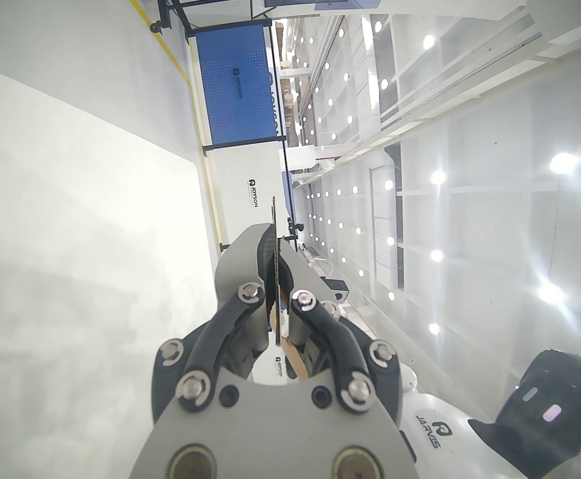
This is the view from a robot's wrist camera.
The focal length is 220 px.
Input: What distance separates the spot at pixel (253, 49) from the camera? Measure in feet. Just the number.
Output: 9.2
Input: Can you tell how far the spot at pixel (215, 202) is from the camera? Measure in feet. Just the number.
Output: 10.6
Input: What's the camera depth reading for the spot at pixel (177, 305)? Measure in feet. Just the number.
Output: 1.6
